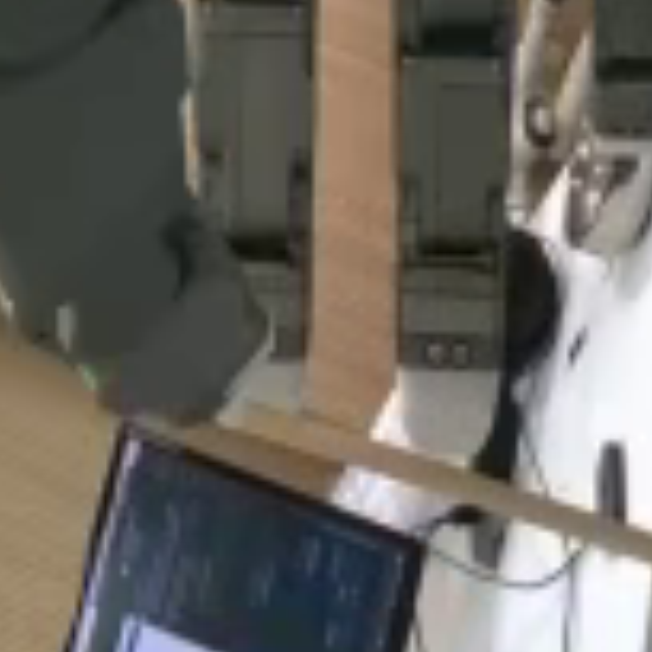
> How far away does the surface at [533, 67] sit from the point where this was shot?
263.9 centimeters
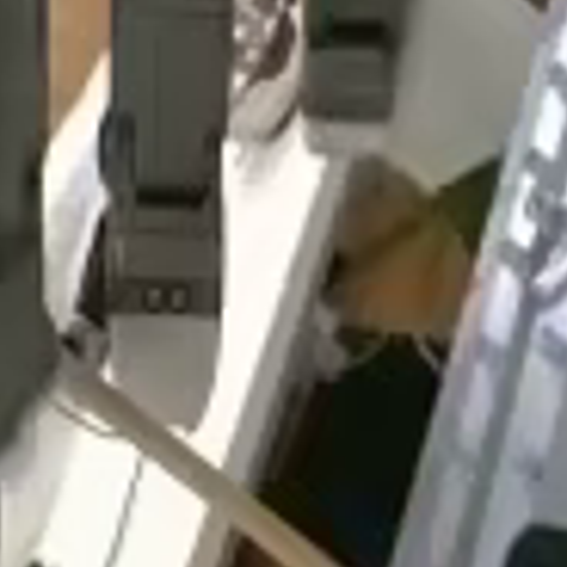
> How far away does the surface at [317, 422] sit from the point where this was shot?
101.2 centimeters
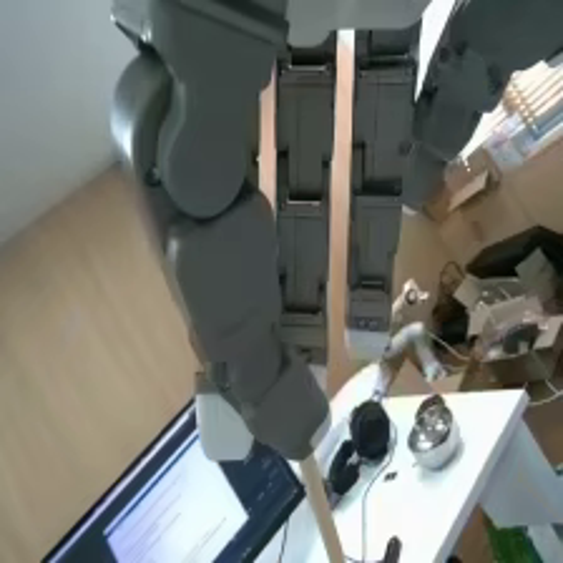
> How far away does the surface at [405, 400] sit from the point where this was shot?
102.5 centimeters
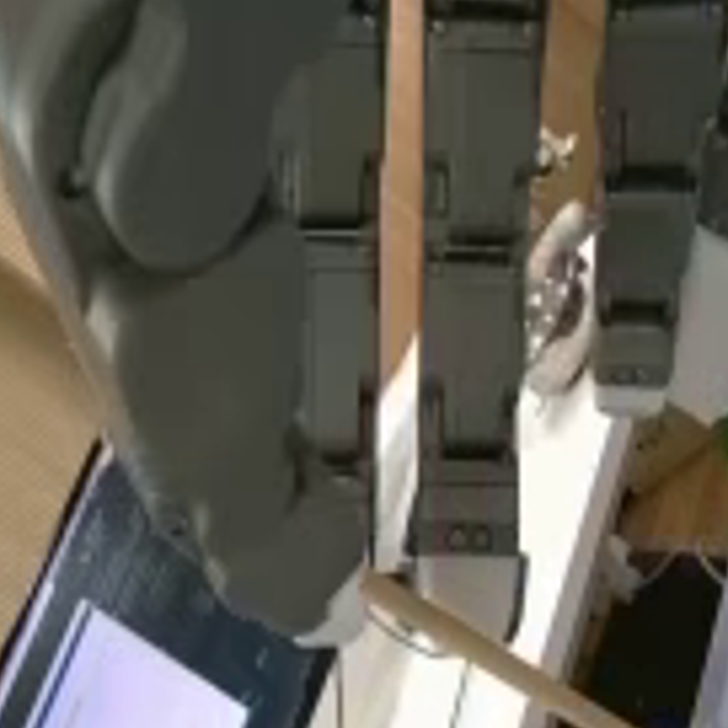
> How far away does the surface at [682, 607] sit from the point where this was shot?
81.9 centimeters
